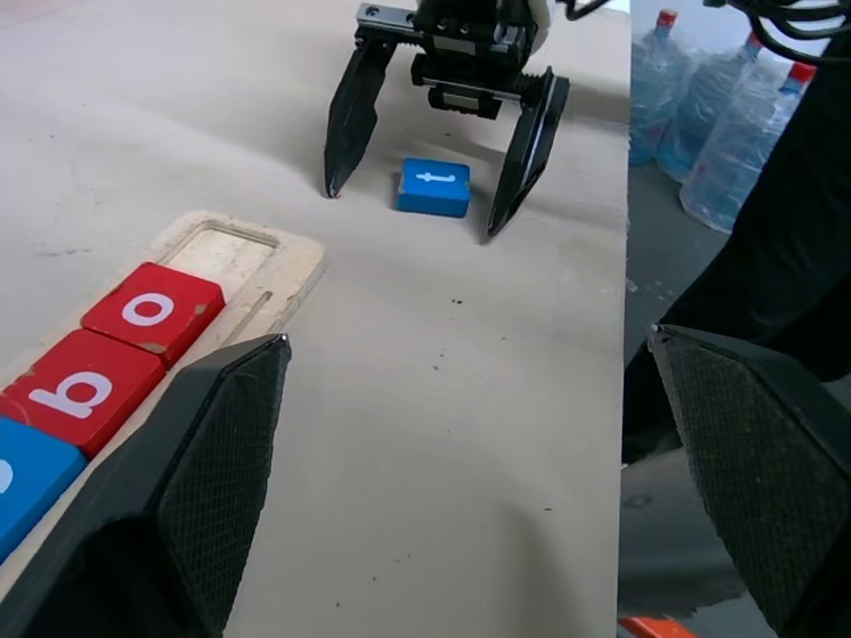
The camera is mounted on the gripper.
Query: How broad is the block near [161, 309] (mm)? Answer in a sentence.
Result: The block near [161, 309] is approximately 33mm in width.
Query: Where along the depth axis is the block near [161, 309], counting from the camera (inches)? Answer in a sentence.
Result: From the viewpoint of this photo, the block near [161, 309] is 6.5in away.
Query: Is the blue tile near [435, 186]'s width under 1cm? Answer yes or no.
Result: No.
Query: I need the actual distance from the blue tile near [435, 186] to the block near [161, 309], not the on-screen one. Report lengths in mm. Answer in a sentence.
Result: Measured in 3D, the distance from the blue tile near [435, 186] to the block near [161, 309] is 120mm.
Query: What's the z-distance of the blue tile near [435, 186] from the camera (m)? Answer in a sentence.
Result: The blue tile near [435, 186] has a depth from the camera of 0.226m.
